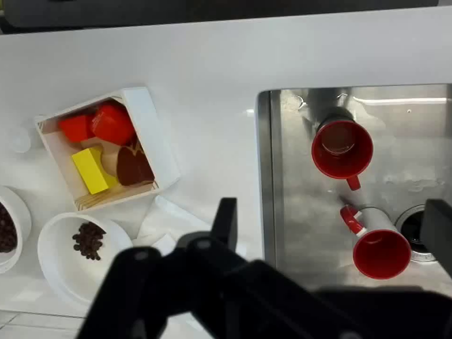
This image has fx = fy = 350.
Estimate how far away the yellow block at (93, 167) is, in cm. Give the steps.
Actual size ≈ 5.9 cm
Edge pixels: (84, 150), (105, 189)
Size in pixels = √((105 − 84)² + (189 − 150)²) = 44 px
Depth = focal length × actual size / size in pixels = 350 × 5.9 / 44 = 46.9 cm
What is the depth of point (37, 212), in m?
0.55
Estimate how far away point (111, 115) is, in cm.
42.6
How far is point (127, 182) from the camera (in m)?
0.49
